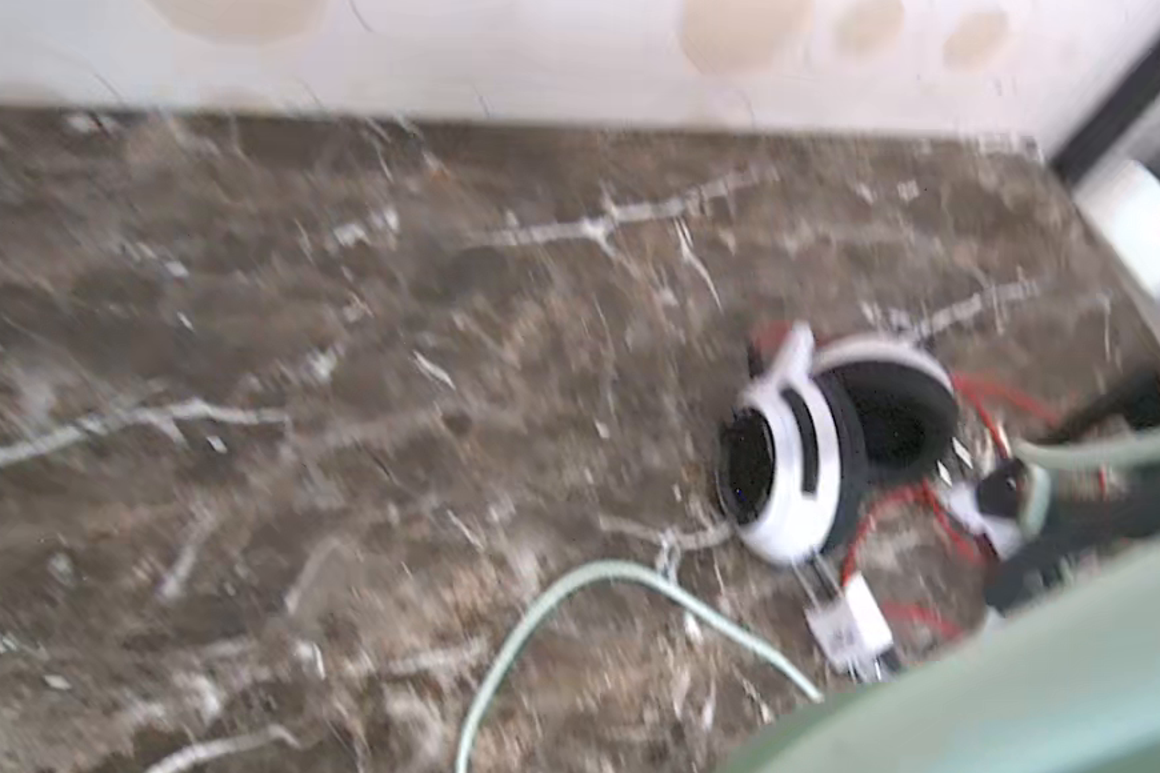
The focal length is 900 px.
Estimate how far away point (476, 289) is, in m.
0.56
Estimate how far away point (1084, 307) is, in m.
0.77
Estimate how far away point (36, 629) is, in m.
0.39
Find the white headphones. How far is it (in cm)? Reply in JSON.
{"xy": [840, 424], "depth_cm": 47.1}
